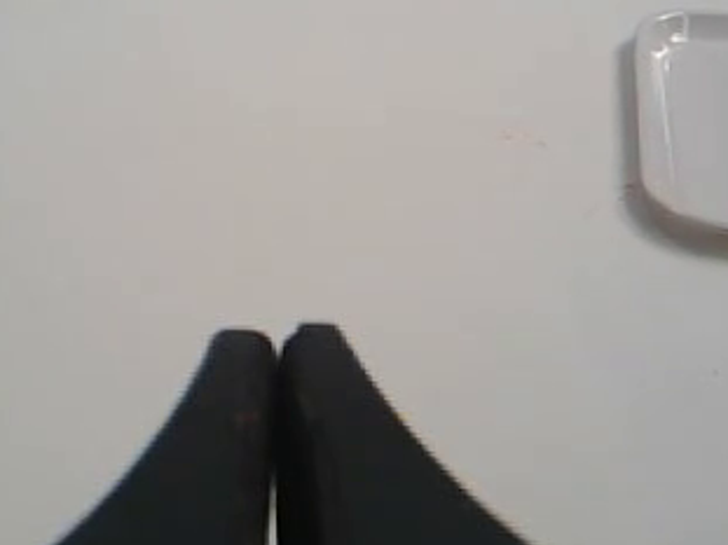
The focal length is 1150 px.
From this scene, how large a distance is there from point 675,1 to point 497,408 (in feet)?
1.083

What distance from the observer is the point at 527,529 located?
345mm

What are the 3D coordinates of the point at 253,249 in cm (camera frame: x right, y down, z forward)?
(-4.3, -0.9, 45.0)

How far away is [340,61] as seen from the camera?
0.571 metres

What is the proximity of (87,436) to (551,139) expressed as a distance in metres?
0.247

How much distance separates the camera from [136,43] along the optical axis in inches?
23.26

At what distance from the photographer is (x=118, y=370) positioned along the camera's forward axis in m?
0.396

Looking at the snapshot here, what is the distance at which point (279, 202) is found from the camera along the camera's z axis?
0.474 m

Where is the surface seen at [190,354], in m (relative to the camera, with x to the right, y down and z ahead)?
(-0.060, 0.028, 0.402)

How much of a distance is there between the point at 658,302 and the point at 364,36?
0.239 meters

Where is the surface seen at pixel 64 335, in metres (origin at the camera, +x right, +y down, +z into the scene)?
(-0.107, 0.023, 0.410)

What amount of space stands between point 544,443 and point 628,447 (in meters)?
0.025

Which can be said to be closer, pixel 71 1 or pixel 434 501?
pixel 434 501

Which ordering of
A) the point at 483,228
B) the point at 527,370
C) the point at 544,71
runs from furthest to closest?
the point at 544,71
the point at 483,228
the point at 527,370

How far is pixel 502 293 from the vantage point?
428mm

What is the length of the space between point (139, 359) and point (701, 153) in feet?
0.839

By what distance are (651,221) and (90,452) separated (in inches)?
9.23

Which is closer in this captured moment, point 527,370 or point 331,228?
point 527,370

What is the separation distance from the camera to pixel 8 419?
0.378 m

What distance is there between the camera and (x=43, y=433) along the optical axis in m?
0.373

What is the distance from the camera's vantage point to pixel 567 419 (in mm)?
380

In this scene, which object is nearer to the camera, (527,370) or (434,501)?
(434,501)

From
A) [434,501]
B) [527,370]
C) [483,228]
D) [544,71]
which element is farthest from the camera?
[544,71]
